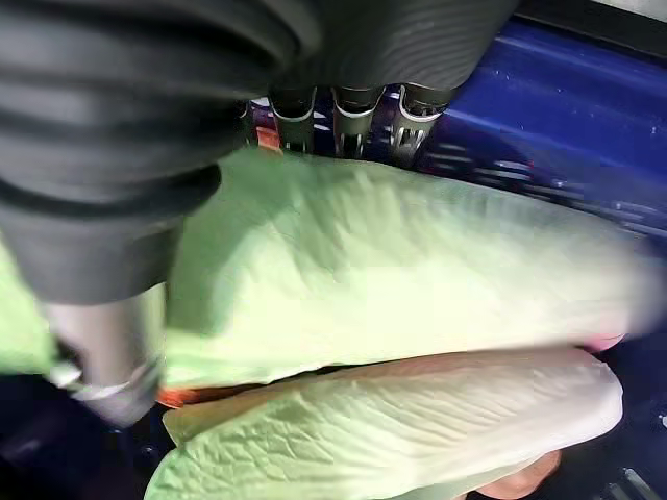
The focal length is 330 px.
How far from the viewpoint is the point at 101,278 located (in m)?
0.063

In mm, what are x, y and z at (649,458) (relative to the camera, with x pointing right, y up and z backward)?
(238, -139, -230)

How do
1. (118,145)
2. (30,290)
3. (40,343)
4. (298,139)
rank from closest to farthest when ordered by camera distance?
(118,145) < (30,290) < (40,343) < (298,139)

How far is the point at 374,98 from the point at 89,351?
0.347 ft

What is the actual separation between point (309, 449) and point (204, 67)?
0.157 meters

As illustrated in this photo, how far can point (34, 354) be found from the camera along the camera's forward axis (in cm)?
10.0

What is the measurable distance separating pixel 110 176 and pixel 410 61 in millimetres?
65

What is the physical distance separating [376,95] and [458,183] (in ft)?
0.171

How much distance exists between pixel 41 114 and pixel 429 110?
0.098 metres

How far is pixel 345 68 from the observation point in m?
0.073

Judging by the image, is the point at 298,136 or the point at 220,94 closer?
the point at 220,94

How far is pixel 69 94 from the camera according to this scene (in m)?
0.038

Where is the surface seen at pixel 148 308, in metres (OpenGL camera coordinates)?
(-0.040, -0.010, -0.079)

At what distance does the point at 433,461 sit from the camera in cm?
16.3

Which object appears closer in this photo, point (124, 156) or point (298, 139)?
point (124, 156)

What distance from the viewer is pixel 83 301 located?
0.067 metres

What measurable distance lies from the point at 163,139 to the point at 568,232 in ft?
0.558

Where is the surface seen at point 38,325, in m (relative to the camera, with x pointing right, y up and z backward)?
(-0.079, -0.017, -0.095)

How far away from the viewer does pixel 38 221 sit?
5.1 cm

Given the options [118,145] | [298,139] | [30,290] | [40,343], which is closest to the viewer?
[118,145]

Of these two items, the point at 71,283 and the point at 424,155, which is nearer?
the point at 71,283

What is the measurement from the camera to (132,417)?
0.103m

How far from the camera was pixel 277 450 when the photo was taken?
15.4 cm
